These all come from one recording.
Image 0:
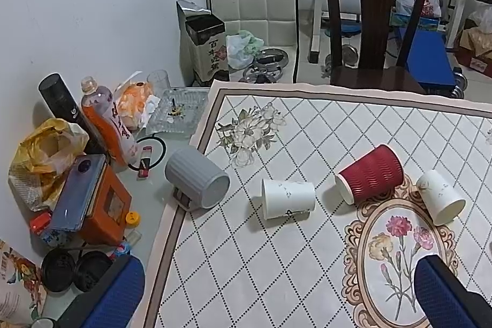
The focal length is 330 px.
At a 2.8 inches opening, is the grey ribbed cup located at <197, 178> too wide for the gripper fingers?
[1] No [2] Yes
[2]
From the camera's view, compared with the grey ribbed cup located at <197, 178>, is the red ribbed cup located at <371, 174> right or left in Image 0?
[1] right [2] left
[1]
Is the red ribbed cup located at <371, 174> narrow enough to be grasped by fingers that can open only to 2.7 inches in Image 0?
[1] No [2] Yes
[1]
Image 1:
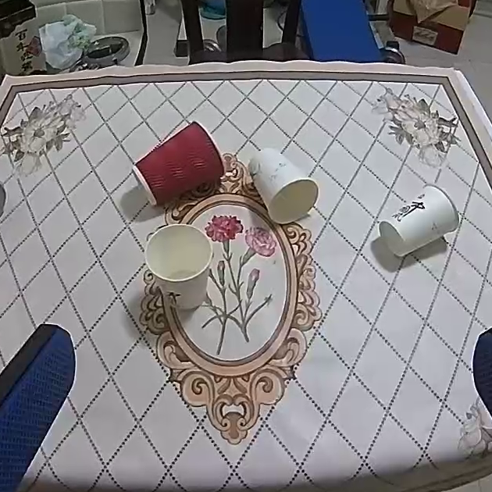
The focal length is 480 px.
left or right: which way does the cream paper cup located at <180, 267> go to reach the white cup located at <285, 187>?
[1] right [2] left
[1]
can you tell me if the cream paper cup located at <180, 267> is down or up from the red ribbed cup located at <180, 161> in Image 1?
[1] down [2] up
[1]
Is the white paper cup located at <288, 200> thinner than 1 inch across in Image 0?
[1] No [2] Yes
[1]
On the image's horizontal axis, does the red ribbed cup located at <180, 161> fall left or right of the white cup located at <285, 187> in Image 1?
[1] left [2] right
[1]
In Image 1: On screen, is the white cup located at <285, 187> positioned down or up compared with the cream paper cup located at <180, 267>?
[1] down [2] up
[2]
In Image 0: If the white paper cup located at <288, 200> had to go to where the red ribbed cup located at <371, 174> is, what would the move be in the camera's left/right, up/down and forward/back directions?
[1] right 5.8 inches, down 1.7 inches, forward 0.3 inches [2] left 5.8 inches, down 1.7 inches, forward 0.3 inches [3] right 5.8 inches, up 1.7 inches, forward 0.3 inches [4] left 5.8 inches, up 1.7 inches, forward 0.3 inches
[3]
